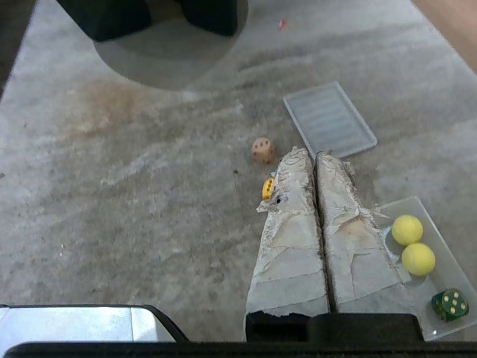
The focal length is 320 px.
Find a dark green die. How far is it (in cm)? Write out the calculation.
Position in the image: (450, 304)
Edges: (434, 312), (464, 298)
Span in the image = sqrt((464 - 434)^2 + (312 - 298)^2) = 33 px
Actual span ≈ 6.2 cm
Distance = focal length * actual span / span in the image = 320 * 6.2 / 33 = 60.1 cm
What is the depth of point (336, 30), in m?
1.18
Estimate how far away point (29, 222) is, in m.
0.82
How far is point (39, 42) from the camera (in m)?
1.26
